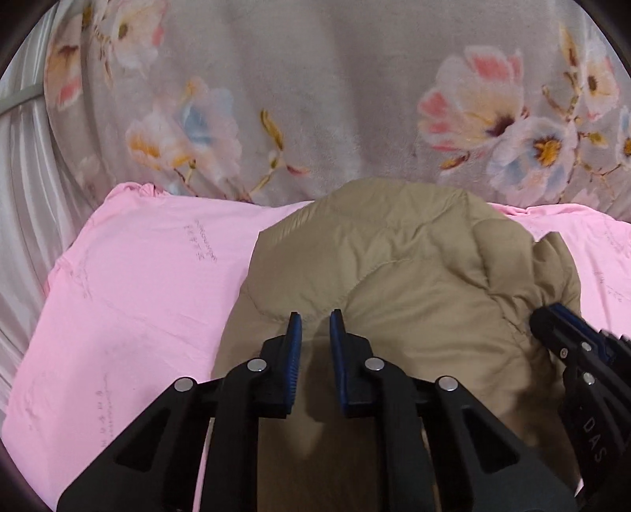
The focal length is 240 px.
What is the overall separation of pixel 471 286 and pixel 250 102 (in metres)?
0.34

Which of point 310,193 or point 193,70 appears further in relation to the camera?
point 310,193

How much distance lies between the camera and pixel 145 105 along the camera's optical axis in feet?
0.94

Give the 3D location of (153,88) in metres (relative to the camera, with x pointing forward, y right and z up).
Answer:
(0.262, -0.271, 0.282)

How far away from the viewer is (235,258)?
31.1 centimetres

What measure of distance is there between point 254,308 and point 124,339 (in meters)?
0.22

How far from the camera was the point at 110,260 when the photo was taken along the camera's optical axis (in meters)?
0.28

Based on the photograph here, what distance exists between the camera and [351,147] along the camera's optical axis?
32.9 cm

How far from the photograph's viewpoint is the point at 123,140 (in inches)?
13.36

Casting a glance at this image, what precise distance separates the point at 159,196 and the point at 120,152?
0.16 metres

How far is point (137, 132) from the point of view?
32.8 cm

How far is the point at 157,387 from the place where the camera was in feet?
0.59

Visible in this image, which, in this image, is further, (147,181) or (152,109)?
(147,181)

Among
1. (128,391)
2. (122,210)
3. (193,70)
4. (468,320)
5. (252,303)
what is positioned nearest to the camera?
(468,320)

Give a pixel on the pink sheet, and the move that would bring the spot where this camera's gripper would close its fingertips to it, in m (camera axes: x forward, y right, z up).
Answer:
(138, 284), offset (0.130, -0.237, -0.002)

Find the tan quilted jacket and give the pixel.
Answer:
(394, 268)

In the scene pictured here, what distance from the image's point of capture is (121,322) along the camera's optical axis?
224 mm

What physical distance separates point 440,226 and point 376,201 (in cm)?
4.5

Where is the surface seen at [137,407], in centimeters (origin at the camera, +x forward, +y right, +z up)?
(16.0, -18.2, -15.4)

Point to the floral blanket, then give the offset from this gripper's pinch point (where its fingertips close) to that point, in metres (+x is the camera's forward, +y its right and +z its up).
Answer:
(315,99), offset (0.147, 0.000, 0.248)
